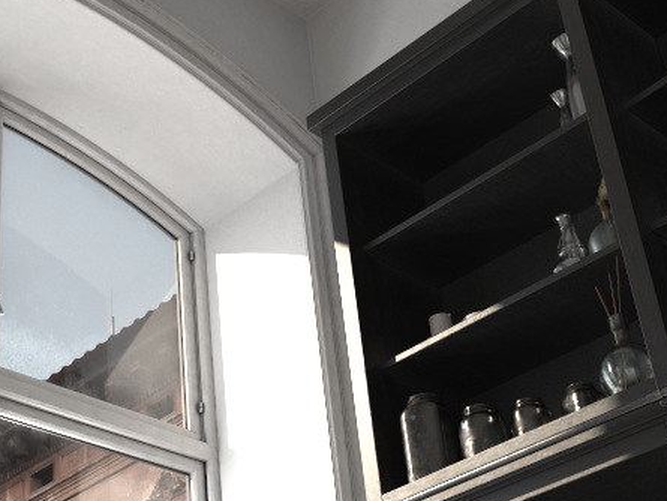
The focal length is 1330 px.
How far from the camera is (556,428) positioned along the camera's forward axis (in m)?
2.94

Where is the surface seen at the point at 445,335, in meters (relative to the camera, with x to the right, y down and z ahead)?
(0.28, 0.21, 3.34)

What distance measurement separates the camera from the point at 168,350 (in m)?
4.25

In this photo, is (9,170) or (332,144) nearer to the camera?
(332,144)

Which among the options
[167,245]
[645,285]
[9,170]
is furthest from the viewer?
[167,245]

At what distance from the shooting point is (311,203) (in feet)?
14.0

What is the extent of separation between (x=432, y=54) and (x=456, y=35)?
0.08m

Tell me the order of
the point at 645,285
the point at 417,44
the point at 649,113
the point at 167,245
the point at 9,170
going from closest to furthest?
the point at 645,285 → the point at 649,113 → the point at 417,44 → the point at 9,170 → the point at 167,245

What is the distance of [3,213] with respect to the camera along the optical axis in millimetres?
3972

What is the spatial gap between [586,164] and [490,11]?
48 centimetres

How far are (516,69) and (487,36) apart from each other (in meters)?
0.17

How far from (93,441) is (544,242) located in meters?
1.39

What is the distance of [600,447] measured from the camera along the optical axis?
2.85 meters

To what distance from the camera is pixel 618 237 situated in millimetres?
3153

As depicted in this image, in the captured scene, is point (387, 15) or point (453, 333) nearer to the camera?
point (453, 333)

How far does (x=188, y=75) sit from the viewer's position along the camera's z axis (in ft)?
13.6

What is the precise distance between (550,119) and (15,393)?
1670 millimetres

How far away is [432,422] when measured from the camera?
3246 mm

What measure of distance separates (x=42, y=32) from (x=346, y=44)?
3.68 feet

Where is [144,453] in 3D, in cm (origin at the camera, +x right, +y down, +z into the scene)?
(-56, 61, 393)

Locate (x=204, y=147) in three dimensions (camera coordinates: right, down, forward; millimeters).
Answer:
(-422, -335, 4346)

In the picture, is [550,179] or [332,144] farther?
[332,144]

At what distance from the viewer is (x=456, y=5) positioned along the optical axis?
428 cm
